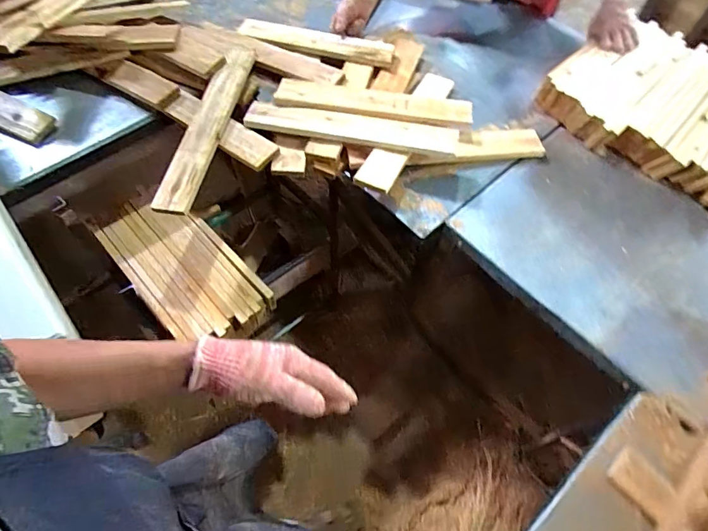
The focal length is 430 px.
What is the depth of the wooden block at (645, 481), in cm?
74.3
